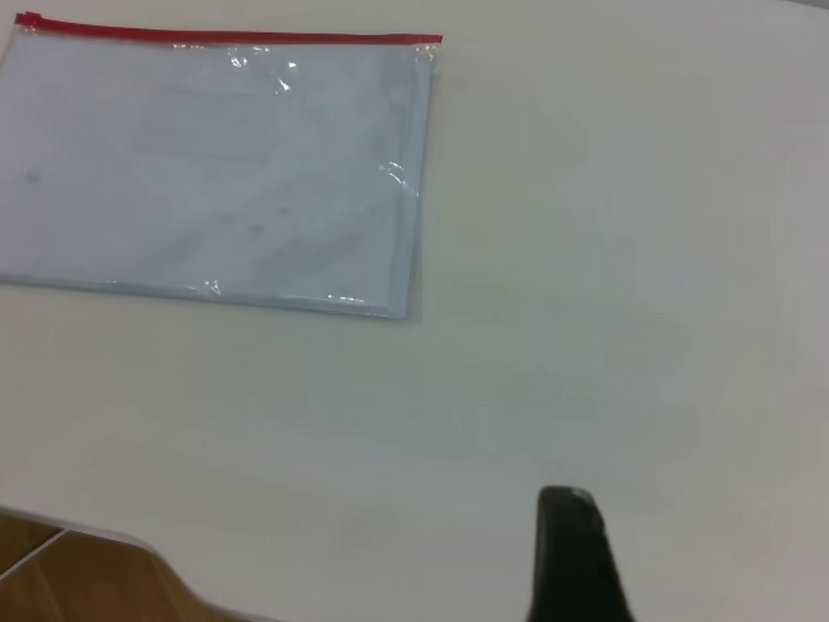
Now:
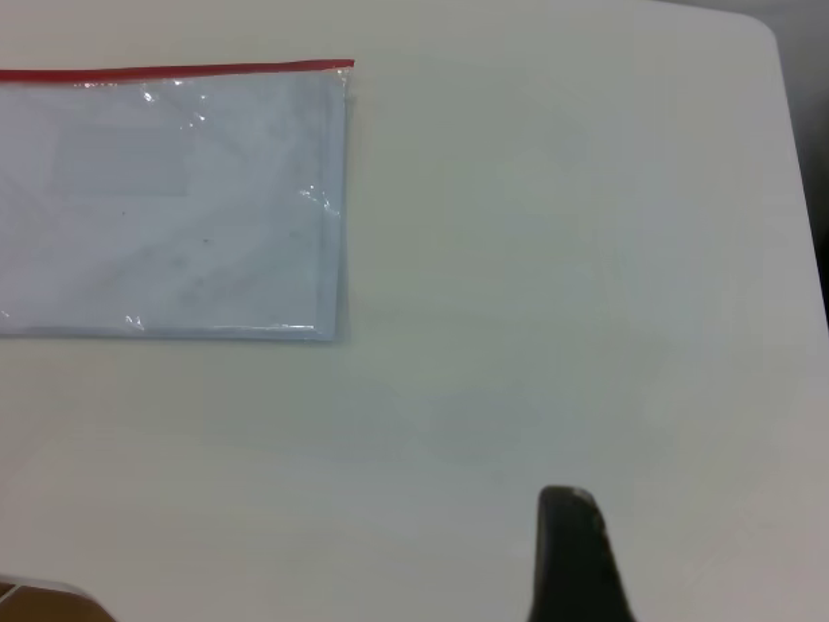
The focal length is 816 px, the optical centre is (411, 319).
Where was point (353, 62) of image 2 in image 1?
[441, 38]
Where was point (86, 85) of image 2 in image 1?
[177, 46]
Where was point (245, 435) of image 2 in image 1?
[311, 406]
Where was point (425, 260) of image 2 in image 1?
[500, 245]
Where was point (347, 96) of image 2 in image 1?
[433, 73]
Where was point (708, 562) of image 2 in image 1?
[768, 574]
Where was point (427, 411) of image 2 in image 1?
[492, 397]
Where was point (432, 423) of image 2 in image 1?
[496, 410]
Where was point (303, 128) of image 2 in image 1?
[387, 103]
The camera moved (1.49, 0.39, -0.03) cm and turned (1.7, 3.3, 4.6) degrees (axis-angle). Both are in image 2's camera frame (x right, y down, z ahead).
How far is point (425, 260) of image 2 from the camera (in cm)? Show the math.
Same point in image 1: (500, 245)
Lens distortion: small
Without the rotation = (500, 245) rotated by (-1.7, -3.3, -4.6) degrees = (447, 265)
Shift in x = 447 - 425 = 22 px
Pixels from centre = 447 - 411 = 36 px
Depth = (focal length * move right - pixels from centre * move ahead) / shift = (816 * 1.49 - 36 * (-0.03)) / 22 = (1215.84 - (-1.08)) / 22 = 1216.92 / 22 = 55.3 cm
